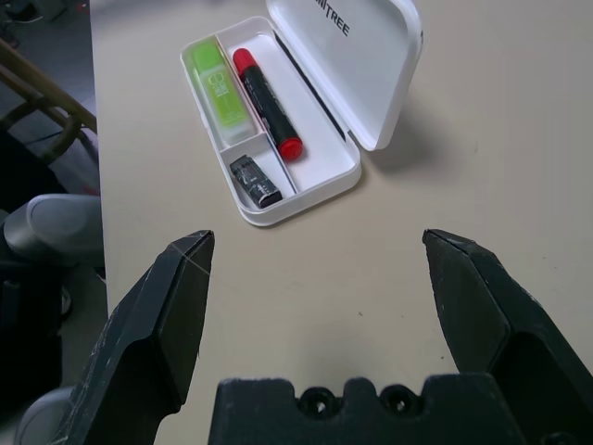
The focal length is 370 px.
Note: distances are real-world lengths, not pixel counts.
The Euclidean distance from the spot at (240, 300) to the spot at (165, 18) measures 0.33m.
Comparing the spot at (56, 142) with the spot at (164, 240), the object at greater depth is the spot at (56, 142).
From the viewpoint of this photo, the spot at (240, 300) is 0.21m away.
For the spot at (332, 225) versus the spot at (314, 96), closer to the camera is the spot at (332, 225).
